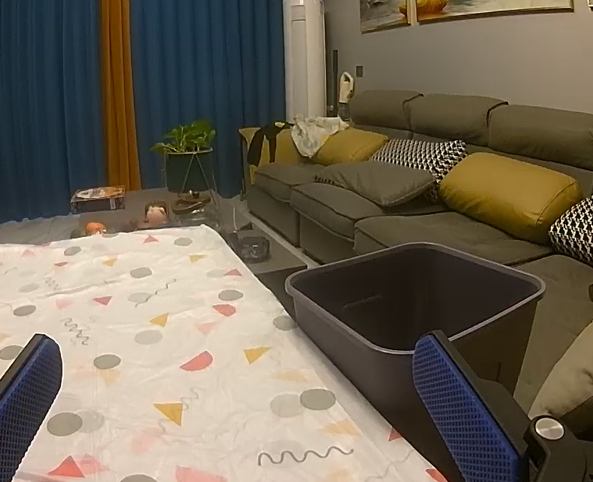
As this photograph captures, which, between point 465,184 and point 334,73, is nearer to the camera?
point 465,184

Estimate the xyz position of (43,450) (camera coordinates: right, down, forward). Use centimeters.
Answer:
(-19.6, 17.4, 27.1)

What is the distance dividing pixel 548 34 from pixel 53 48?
3.321 meters

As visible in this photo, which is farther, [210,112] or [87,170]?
[210,112]

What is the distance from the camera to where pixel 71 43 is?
8.936 feet

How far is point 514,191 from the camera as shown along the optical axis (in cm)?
158.4

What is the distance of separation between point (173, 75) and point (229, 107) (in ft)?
1.788

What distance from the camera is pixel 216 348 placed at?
44.2 centimetres

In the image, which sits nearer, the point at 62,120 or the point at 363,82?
the point at 62,120

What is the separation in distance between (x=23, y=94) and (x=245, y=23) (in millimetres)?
1931

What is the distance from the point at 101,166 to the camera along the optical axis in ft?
10.171

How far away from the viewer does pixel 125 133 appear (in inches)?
122.09

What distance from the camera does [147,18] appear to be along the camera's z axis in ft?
9.614

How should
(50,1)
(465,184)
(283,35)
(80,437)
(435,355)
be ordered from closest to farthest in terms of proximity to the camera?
1. (435,355)
2. (80,437)
3. (465,184)
4. (50,1)
5. (283,35)

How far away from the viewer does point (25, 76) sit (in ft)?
8.630

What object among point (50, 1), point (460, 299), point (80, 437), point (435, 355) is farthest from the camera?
point (50, 1)

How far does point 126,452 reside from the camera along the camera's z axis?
0.288 m

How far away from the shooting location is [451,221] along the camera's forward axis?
1.749 m

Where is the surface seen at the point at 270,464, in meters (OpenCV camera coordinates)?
(-0.015, 0.169, 0.293)

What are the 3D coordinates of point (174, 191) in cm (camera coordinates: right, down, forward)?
(-45.0, -18.2, 153.7)

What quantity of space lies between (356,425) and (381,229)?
1401 mm

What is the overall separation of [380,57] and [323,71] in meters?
0.586

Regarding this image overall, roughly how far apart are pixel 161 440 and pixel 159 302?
248 mm
